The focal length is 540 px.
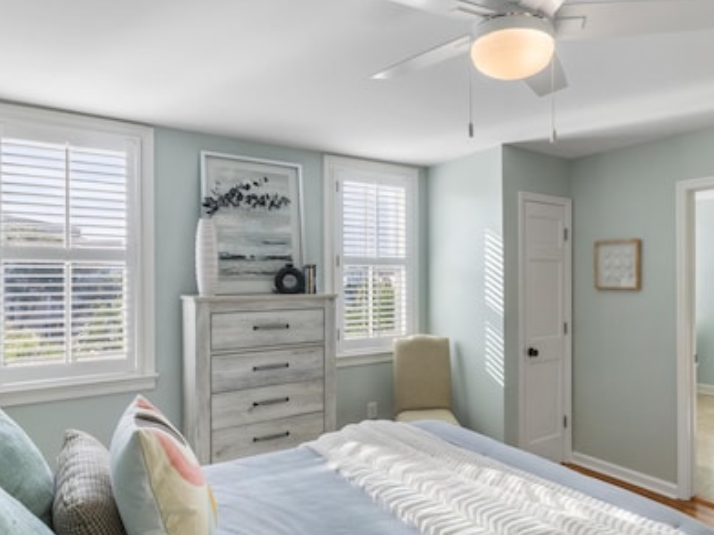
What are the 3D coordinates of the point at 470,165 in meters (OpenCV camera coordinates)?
(0.90, -0.79, 4.13)

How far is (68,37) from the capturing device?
2420 mm

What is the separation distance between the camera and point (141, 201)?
361cm

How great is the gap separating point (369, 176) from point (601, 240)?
6.17 feet

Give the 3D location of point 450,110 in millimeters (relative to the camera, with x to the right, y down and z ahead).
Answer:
(546, -890, 3054)

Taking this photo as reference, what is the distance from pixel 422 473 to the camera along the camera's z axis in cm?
186

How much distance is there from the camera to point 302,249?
4.05 meters

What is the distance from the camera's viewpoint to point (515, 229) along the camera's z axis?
382 cm

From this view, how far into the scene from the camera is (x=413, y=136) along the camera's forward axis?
3631 mm

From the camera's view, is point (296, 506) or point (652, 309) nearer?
point (296, 506)

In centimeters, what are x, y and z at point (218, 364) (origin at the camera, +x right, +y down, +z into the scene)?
(-81, 60, 344)

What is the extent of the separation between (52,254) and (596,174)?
361cm

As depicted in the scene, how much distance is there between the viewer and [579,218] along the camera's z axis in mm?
4038

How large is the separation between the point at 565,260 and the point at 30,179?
3519 millimetres

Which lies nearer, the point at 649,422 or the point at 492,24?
the point at 492,24

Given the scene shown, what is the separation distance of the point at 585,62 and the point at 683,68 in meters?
0.48

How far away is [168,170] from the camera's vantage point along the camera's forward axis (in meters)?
3.71

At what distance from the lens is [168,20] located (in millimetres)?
2216

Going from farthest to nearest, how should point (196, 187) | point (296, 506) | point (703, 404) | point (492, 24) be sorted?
point (703, 404) → point (196, 187) → point (296, 506) → point (492, 24)

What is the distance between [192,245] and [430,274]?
186 centimetres

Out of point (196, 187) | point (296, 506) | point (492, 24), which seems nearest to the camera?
point (492, 24)

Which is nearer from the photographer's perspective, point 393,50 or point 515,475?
point 515,475

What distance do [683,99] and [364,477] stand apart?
8.34ft
